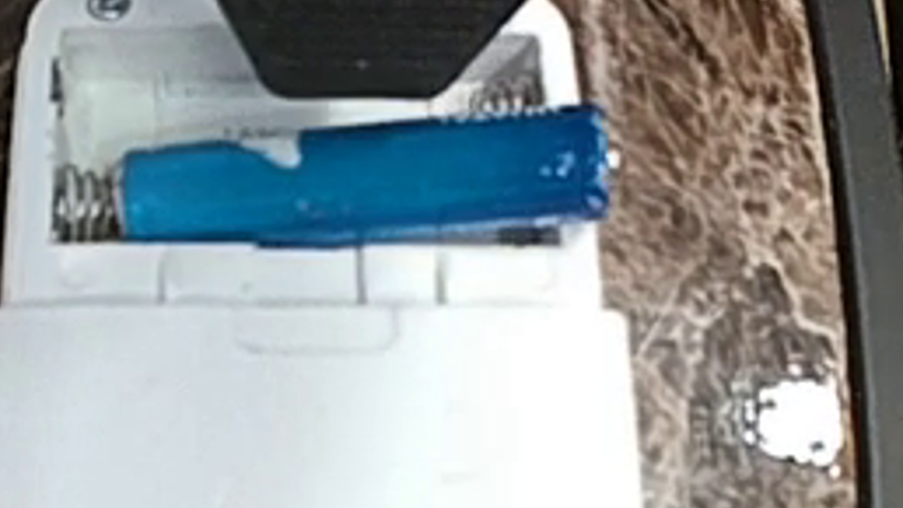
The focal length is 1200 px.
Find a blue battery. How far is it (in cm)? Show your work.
Position in the image: (435, 176)
Opposite edges: (119, 207), (611, 163)
Apparent size = sqrt((611 - 119)^2 + (207 - 163)^2) = 494 px
Physical size ≈ 4.2 cm
Distance = focal length * physical size / apparent size = 1200 * 4.2 / 494 = 10.2 cm
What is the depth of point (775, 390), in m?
0.118
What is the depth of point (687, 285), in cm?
12.0
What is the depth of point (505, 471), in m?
0.095
